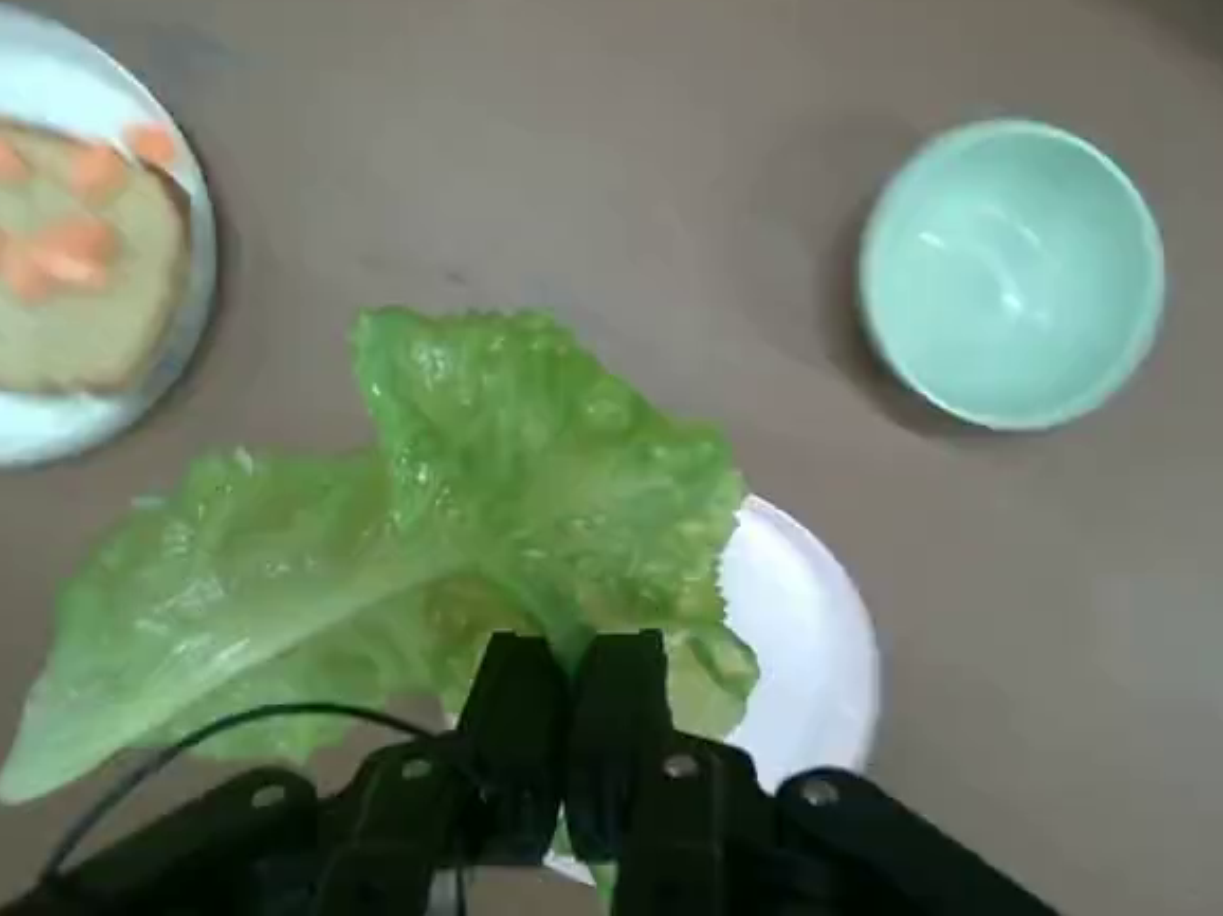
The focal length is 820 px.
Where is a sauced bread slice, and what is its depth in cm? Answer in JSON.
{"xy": [41, 271], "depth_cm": 32.7}
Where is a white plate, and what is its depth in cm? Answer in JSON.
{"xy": [185, 335], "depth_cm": 34.4}
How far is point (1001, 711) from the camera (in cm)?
38.1
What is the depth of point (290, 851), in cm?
9.5
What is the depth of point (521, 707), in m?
0.12
